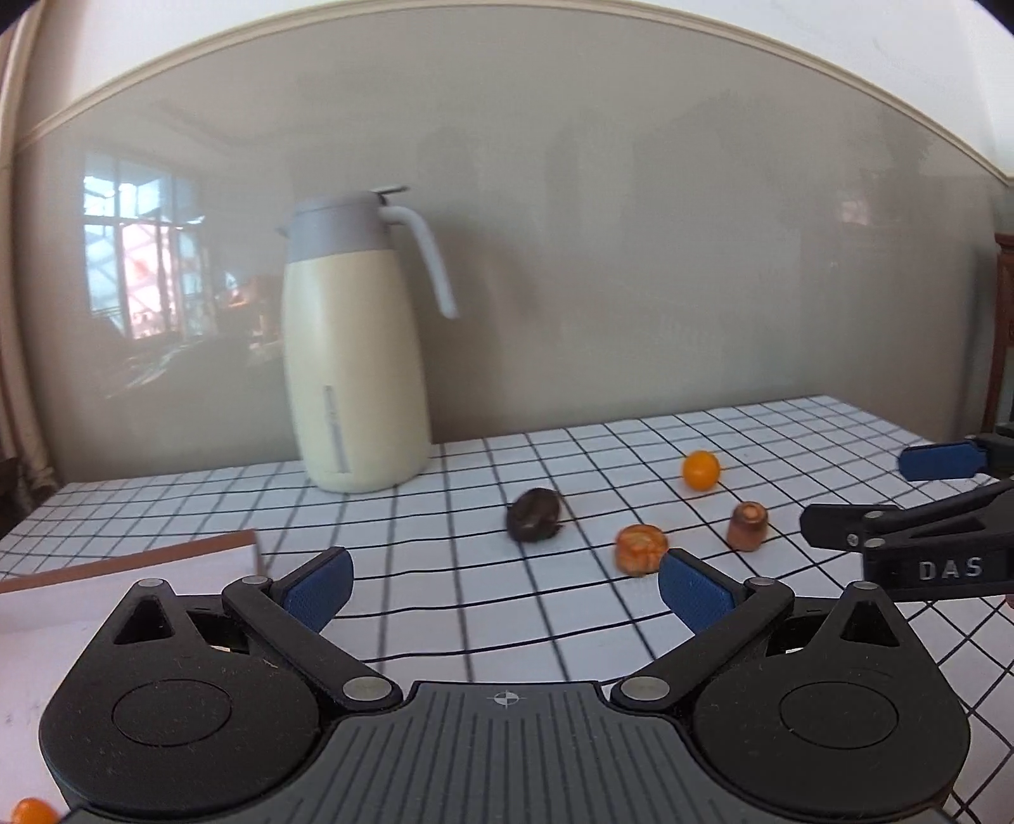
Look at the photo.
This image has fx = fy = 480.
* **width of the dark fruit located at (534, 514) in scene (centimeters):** 3.9
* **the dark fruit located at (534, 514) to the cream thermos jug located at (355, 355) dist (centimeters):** 19.9
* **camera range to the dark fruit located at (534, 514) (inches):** 12.8
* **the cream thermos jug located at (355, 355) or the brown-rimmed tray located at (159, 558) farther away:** cream thermos jug
